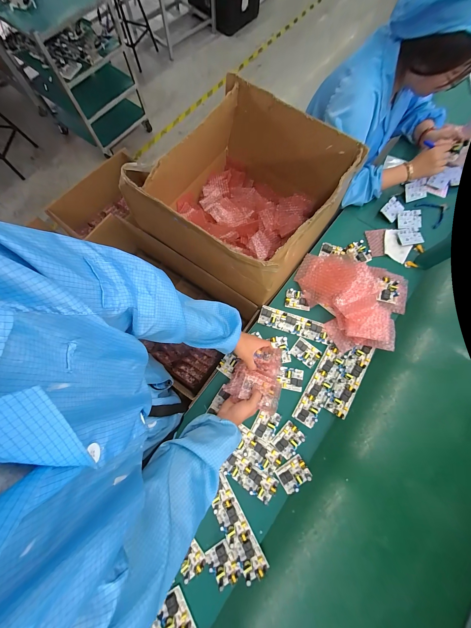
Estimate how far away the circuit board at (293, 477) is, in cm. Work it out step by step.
Edge pixels: (280, 484), (306, 465)
Physical span across the view ≈ 8.5 cm
Span in pixels = √((306 - 280)² + (484 - 465)²) = 32 px
Focal length ≈ 220 px
Depth = focal length × physical span / span in pixels = 220 × 8.5 / 32 = 58.4 cm
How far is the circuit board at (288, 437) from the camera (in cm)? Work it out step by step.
Edge pixels: (299, 430), (278, 453)
Physical span across the view ≈ 8.7 cm
Span in pixels = √((299 - 278)² + (453 - 430)²) = 31 px
Depth = focal length × physical span / span in pixels = 220 × 8.7 / 31 = 61.7 cm
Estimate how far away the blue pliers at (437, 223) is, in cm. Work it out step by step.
Edge pixels: (416, 207), (447, 207)
Physical span across the view ≈ 11.6 cm
Span in pixels = 447 - 416 = 31 px
Depth = focal length × physical span / span in pixels = 220 × 11.6 / 31 = 82.3 cm
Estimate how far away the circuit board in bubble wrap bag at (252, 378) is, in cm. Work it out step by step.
Edge pixels: (271, 347), (271, 414)
Physical span across the view ≈ 17.6 cm
Span in pixels = 414 - 347 = 67 px
Depth = focal length × physical span / span in pixels = 220 × 17.6 / 67 = 57.8 cm
